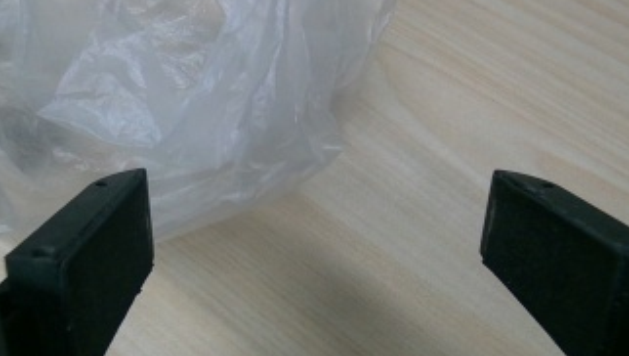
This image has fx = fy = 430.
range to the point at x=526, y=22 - 0.187 metres.
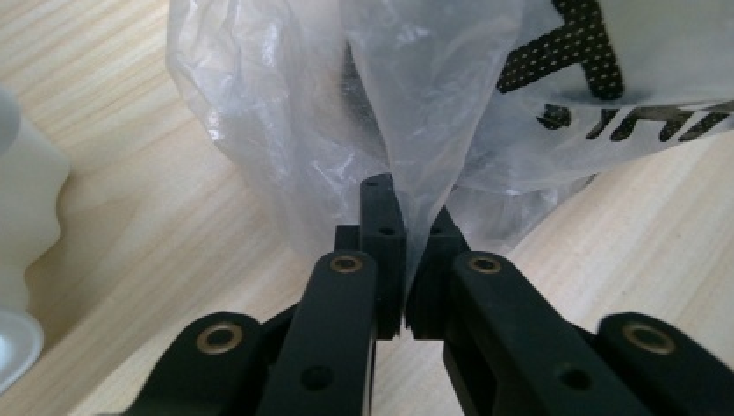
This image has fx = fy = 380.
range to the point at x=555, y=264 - 0.138 metres.
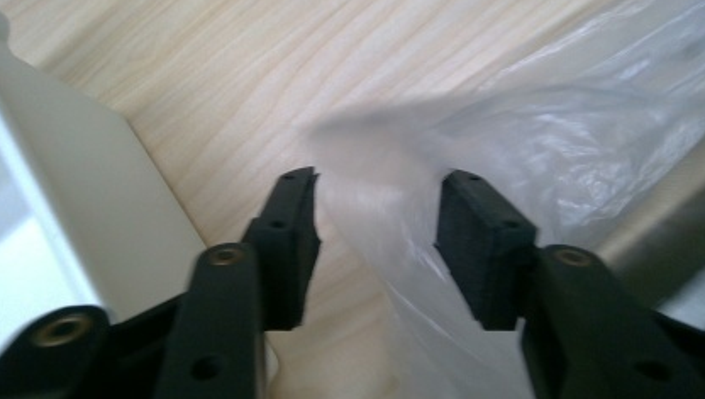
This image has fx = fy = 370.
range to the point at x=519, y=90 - 0.150 metres.
